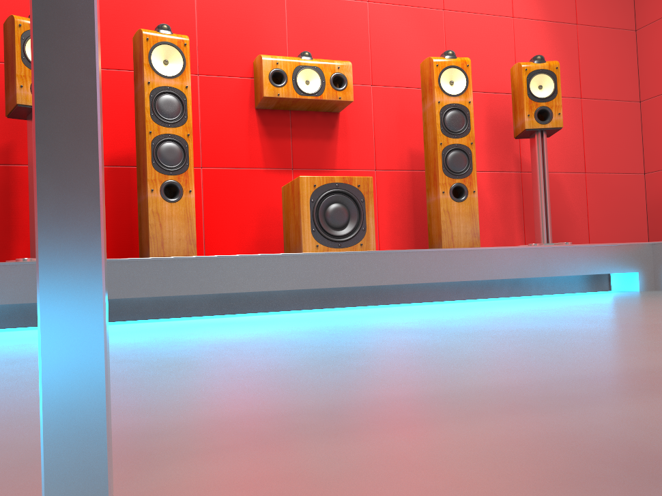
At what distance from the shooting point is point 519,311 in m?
2.14

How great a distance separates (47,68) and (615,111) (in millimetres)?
4461

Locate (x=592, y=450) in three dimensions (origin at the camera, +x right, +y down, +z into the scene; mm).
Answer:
(230, 179, 532)

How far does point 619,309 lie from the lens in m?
2.04

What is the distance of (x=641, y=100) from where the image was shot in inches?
164

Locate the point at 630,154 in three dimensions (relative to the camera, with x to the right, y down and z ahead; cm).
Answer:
(204, -64, 413)

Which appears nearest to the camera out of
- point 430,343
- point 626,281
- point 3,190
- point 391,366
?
point 391,366

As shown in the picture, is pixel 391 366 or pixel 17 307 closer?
pixel 391 366

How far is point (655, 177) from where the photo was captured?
13.4 feet

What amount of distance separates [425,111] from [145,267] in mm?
1738

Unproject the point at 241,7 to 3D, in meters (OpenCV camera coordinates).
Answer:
(-0.49, -1.32, 3.33)

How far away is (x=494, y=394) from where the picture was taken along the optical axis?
78 centimetres

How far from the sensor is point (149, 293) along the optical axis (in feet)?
7.72

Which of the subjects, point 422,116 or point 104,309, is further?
point 422,116

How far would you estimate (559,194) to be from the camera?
3.93m

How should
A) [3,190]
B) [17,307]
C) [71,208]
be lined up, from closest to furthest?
[71,208]
[17,307]
[3,190]

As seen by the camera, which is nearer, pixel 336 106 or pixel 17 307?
pixel 17 307

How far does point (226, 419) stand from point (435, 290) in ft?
7.69

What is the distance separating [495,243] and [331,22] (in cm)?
166

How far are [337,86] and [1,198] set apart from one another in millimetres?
1855

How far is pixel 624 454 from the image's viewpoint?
52 cm

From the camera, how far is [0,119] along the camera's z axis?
2.93 m

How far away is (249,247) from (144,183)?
79 cm
